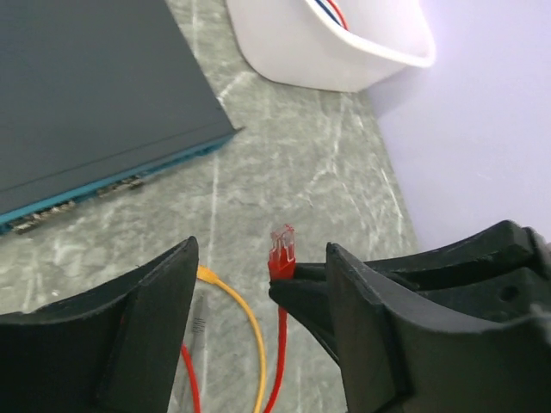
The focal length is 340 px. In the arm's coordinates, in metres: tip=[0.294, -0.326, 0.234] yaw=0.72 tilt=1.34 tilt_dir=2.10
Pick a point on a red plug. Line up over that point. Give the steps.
Red plug: at (281, 261)
Where the gripper would land: (117, 297)
Error right in the image: about 0.025 m
Error up in the image: about 0.001 m
Image right, in the arm's axes = (cos(yaw), sin(yaw)) = (cos(0.72), sin(0.72)) = (0.752, 0.659)
Image up, in the arm's axes = (-sin(yaw), cos(yaw)) = (-0.659, 0.752)
Move = error right * image right + error up * image up = 0.025 * (0.752, 0.659) + 0.001 * (-0.659, 0.752) = (0.018, 0.017) m
Target = tip + move = (0.294, -0.326) + (0.018, 0.017) = (0.312, -0.309) m
Length of the move = sqrt(0.018^2 + 0.017^2) = 0.025 m
Lined up before moving (within 0.02 m)? 0.025 >= 0.02, so no
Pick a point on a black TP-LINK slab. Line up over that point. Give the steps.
Black TP-LINK slab: at (108, 99)
Where the gripper would land: (117, 297)
Error right in the image: about -0.053 m
Error up in the image: about 0.164 m
Image right, in the arm's axes = (cos(yaw), sin(yaw)) = (cos(0.72), sin(0.72)) = (0.752, 0.659)
Image up, in the arm's axes = (-sin(yaw), cos(yaw)) = (-0.659, 0.752)
Move = error right * image right + error up * image up = -0.053 * (0.752, 0.659) + 0.164 * (-0.659, 0.752) = (-0.148, 0.088) m
Target = tip + move = (0.294, -0.326) + (-0.148, 0.088) = (0.146, -0.238) m
Length of the move = sqrt((-0.148)^2 + 0.088^2) = 0.172 m
Lined up before moving (within 0.02 m)? 0.172 >= 0.02, so no
